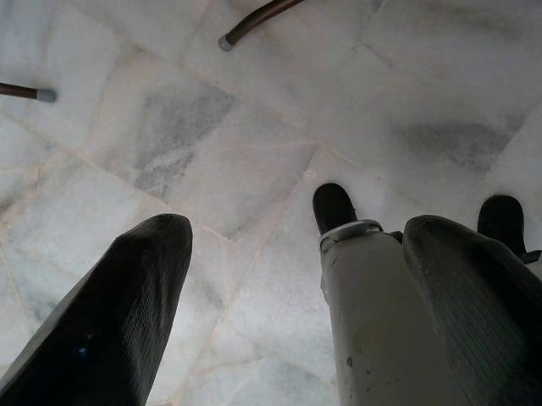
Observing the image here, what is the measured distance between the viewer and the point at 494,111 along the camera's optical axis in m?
0.606

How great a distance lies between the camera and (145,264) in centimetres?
6.8

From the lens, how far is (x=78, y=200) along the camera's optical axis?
27.86 inches

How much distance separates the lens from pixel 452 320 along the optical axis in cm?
7.7

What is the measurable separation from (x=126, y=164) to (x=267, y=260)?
1.116ft

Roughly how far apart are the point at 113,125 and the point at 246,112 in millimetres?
275

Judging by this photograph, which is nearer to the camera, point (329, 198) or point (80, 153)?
point (329, 198)

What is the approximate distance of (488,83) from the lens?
0.606 metres

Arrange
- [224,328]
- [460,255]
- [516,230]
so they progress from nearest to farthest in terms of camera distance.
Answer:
[460,255] < [516,230] < [224,328]

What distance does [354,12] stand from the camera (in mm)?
630

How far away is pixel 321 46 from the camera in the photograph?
0.640 metres

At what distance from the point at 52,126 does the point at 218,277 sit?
1.529ft

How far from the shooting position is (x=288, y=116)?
65.2 cm

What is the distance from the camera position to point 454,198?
0.619 meters

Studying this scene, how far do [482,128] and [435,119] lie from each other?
0.266 feet

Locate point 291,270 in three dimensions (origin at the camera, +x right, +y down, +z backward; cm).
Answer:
(3.4, 13.0, -65.7)

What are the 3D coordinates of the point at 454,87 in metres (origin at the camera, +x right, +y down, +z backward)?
(0.323, -0.205, -0.613)

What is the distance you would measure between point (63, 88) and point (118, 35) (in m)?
0.158

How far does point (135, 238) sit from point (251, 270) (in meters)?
0.604

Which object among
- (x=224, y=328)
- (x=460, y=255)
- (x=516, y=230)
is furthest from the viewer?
(x=224, y=328)

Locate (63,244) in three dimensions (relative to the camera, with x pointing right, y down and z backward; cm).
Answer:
(-43.7, 8.9, -71.5)

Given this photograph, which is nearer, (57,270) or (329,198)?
(329,198)

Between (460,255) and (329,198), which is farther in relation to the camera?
(329,198)
